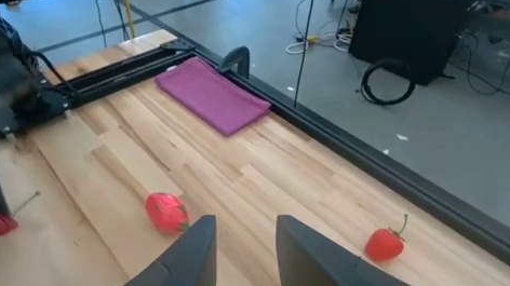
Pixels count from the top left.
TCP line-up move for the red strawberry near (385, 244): Right by 203 millimetres; down by 196 millimetres.
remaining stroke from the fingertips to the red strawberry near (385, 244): 287 millimetres.
